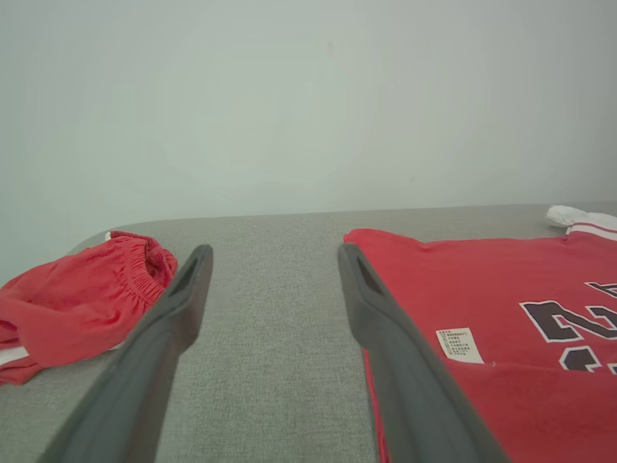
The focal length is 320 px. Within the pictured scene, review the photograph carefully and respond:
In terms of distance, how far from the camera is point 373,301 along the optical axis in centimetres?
8.8

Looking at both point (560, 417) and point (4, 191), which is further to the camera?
point (4, 191)

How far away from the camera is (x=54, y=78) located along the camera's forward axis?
52.0 cm

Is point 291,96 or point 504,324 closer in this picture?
point 504,324

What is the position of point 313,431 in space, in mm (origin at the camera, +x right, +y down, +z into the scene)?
(3, 130, 198)

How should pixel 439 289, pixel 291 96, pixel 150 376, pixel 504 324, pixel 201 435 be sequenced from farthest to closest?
pixel 291 96
pixel 439 289
pixel 504 324
pixel 201 435
pixel 150 376

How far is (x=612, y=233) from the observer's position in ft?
1.260

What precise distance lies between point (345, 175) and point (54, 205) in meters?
0.621

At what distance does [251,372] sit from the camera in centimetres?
23.1

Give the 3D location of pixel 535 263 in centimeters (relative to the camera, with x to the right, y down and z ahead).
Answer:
(24.0, 3.5, 35.6)

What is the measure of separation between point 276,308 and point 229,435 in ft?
0.378

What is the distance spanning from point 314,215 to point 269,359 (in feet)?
0.902

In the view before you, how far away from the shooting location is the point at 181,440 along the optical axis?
18.9cm

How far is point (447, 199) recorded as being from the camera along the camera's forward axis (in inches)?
27.45

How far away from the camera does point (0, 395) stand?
0.207 meters

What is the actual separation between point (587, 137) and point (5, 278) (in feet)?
4.332

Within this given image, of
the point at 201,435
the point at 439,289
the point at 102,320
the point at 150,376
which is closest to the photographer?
the point at 150,376

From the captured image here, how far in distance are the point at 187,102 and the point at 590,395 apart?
64.2cm

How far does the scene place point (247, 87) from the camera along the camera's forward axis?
566mm

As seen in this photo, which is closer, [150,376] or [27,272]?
[150,376]

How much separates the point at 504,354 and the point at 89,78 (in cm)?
71.6

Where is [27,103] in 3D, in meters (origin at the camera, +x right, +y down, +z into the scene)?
(-0.527, -0.244, 0.529)

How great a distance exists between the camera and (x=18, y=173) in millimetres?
575
